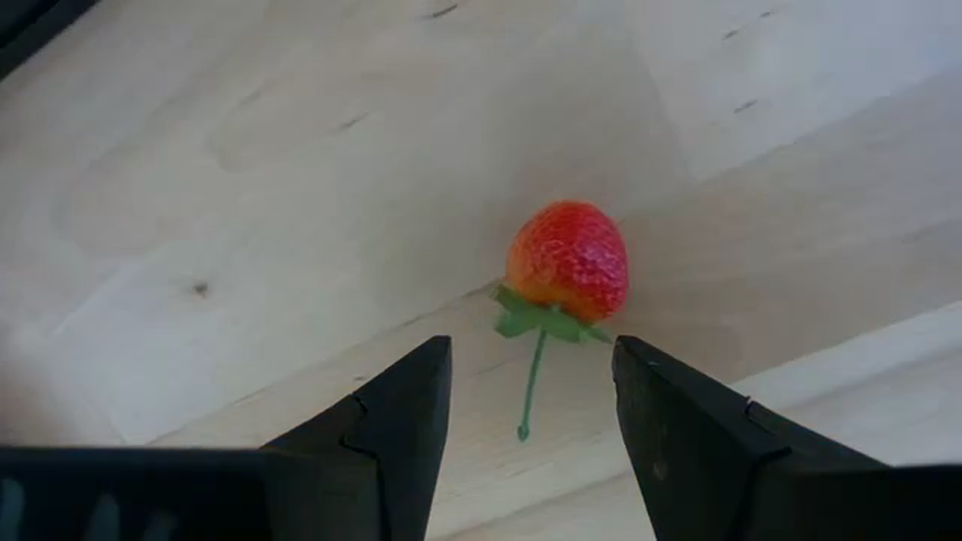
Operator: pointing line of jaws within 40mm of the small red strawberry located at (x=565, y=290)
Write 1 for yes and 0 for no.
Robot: 1
